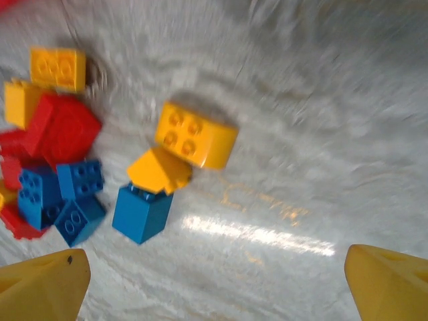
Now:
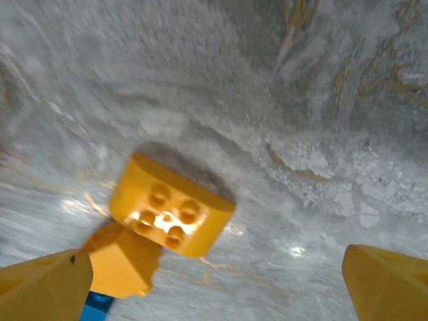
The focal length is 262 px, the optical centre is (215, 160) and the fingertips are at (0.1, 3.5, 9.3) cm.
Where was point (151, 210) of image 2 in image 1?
[171, 129]
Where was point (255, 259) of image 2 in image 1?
[261, 177]
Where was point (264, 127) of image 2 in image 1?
[249, 63]
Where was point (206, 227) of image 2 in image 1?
[207, 138]
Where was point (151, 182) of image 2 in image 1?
[171, 110]
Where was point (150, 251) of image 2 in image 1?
[178, 165]
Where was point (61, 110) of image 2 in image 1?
[132, 82]
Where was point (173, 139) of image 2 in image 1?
[191, 86]
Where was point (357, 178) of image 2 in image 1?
[336, 90]
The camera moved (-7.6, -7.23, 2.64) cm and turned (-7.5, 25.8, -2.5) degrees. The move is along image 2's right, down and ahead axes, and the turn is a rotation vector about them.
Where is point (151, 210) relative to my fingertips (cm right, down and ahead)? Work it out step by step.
Same point in image 1: (171, 129)
Lens distortion: small
With the camera's turn undone = (171, 129) rotated by (7.5, -25.8, 2.5) degrees = (28, 77)
Shift in y = 77 - 210 = -133 px
Pixels from centre = 77 - 160 = -83 px
Depth = (focal length * move down - pixels from centre * move ahead) / shift = (262 * (-7.23) - (-83) * 2.64) / (-133) = (-1894.26 - (-219.12)) / (-133) = -1675.14 / (-133) = 12.6 cm
Right of the camera = (x - centre x) * depth / focal length = (151 - 215) * 12.6 / 262 = -3.1 cm
Down from the camera = (y - centre y) * depth / focal length = (210 - 160) * 12.6 / 262 = 2.4 cm
Offset = (right, down, depth) - fingertips = (-3.1, 2.4, 12.6) - (0.1, 3.5, 9.3) = (-3.2, -1.1, 3.3) cm
Is that point where the fingertips would close? no
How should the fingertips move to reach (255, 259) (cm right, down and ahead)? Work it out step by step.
Same point in image 1: (261, 177)
Lens distortion: small
With the camera's turn undone = (261, 177) rotated by (7.5, -25.8, 2.5) degrees = (140, 141)
Shift in y = 141 - 259 = -118 px
Pixels from centre = 141 - 160 = -19 px
Depth = (focal length * move down - pixels from centre * move ahead) / shift = (262 * (-7.23) - (-19) * 2.64) / (-118) = (-1894.26 - (-50.16)) / (-118) = -1844.1 / (-118) = 15.6 cm
Right of the camera = (x - centre x) * depth / focal length = (255 - 215) * 15.6 / 262 = 2.4 cm
Down from the camera = (y - centre y) * depth / focal length = (259 - 160) * 15.6 / 262 = 5.9 cm
Offset = (right, down, depth) - fingertips = (2.4, 5.9, 15.6) - (0.1, 3.5, 9.3) = (2.3, 2.4, 6.3) cm
Is that point where the fingertips would close? no
